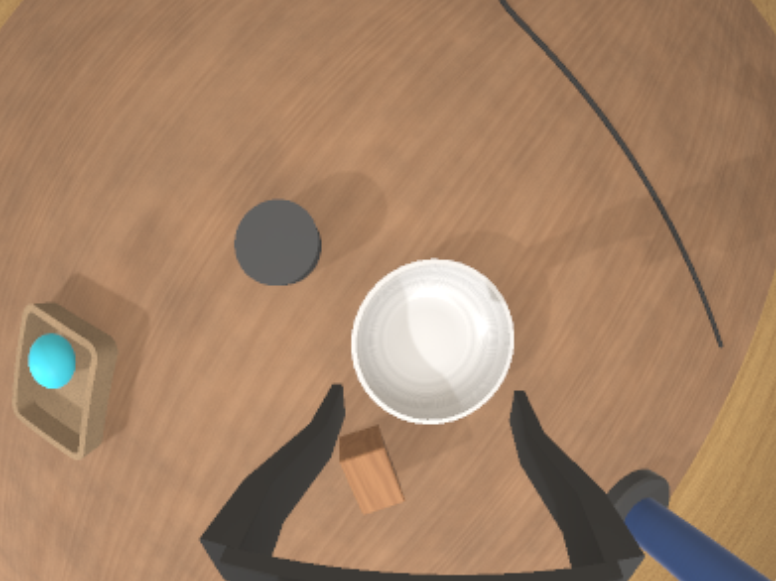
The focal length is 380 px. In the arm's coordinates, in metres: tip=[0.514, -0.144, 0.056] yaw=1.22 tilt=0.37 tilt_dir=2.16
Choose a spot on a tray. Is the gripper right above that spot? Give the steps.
Tray: pixel (66, 401)
Where the gripper would land: (397, 361)
Offset right in the image ≈ -0.267 m
Offset up in the image ≈ -0.042 m
Image right, in the arm's axes = (cos(yaw), sin(yaw)) = (cos(1.22), sin(1.22)) = (0.344, 0.939)
Image up, in the arm's axes = (-sin(yaw), cos(yaw)) = (-0.939, 0.344)
Move = offset right × image right + offset up × image up = -0.267 × (0.344, 0.939) + (-0.042) × (-0.939, 0.344) = (-0.052, -0.265) m
New position = tip + move = (0.514, -0.144) + (-0.052, -0.265) = (0.462, -0.409) m
Distance to move = √((-0.052)² + (-0.265)²) = 0.270 m
Lined up (within 0.02 m)? 0.270 ≥ 0.02, so no
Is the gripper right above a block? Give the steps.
Block: pixel (370, 470)
Where the gripper would land: (397, 361)
Offset right in the image ≈ -0.021 m
Offset up in the image ≈ -0.061 m
Image right, in the arm's axes = (cos(yaw), sin(yaw)) = (cos(1.22), sin(1.22)) = (0.344, 0.939)
Image up, in the arm's axes = (-sin(yaw), cos(yaw)) = (-0.939, 0.344)
Move = offset right × image right + offset up × image up = -0.021 × (0.344, 0.939) + (-0.061) × (-0.939, 0.344) = (0.050, -0.041) m
New position = tip + move = (0.514, -0.144) + (0.050, -0.041) = (0.564, -0.185) m
Distance to move = √(0.050² + (-0.041)²) = 0.065 m
Lined up (within 0.02 m)? 0.065 ≥ 0.02, so no
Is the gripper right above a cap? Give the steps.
Cap: pixel (278, 242)
Where the gripper would land: (397, 361)
Offset right in the image ≈ -0.075 m
Offset up in the image ≈ 0.073 m
Image right, in the arm's axes = (cos(yaw), sin(yaw)) = (cos(1.22), sin(1.22)) = (0.344, 0.939)
Image up, in the arm's axes = (-sin(yaw), cos(yaw)) = (-0.939, 0.344)
Move = offset right × image right + offset up × image up = -0.075 × (0.344, 0.939) + 0.073 × (-0.939, 0.344) = (-0.094, -0.045) m
New position = tip + move = (0.514, -0.144) + (-0.094, -0.045) = (0.420, -0.189) m
Distance to move = √((-0.094)² + (-0.045)²) = 0.104 m
Lined up (within 0.02 m)? 0.104 ≥ 0.02, so no
